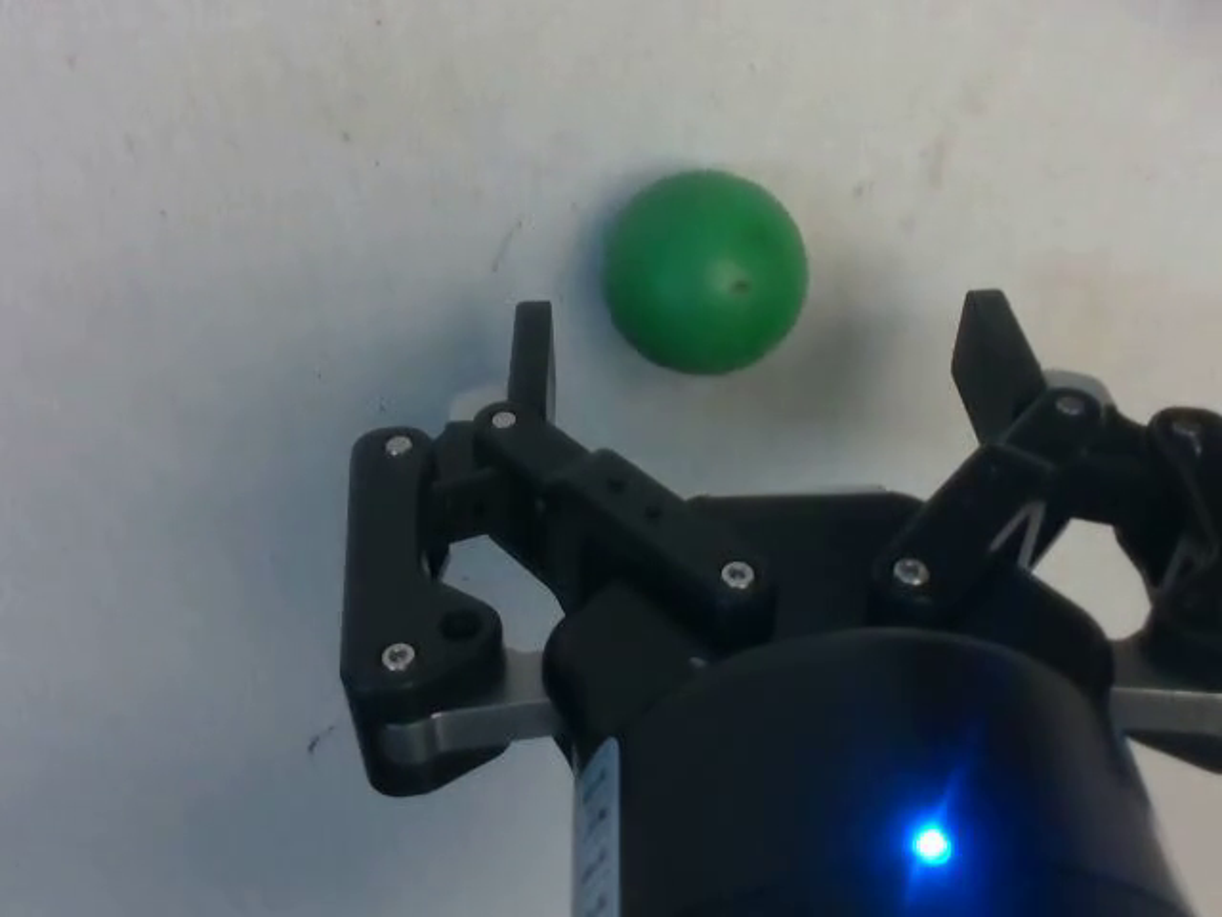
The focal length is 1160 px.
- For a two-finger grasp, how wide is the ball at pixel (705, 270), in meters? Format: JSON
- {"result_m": 0.043}
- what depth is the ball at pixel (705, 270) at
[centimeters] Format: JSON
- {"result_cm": 22.9}
